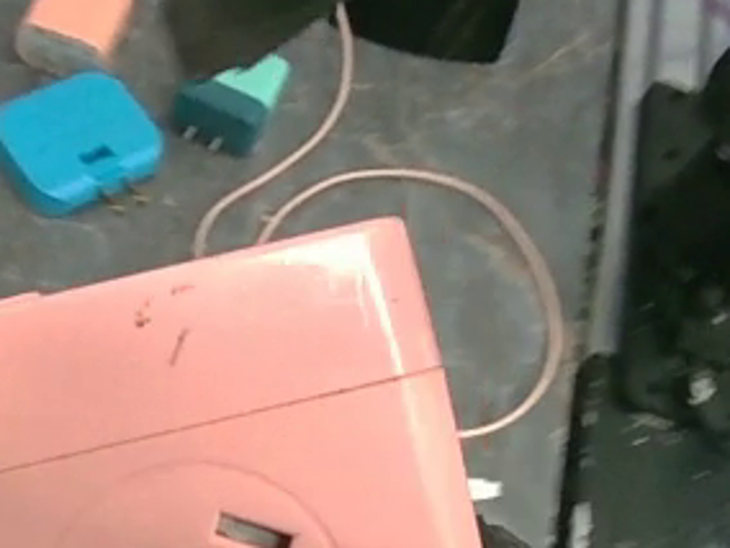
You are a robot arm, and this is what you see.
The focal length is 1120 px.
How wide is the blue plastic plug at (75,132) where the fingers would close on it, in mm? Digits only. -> 68
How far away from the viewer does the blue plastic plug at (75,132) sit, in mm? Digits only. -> 490
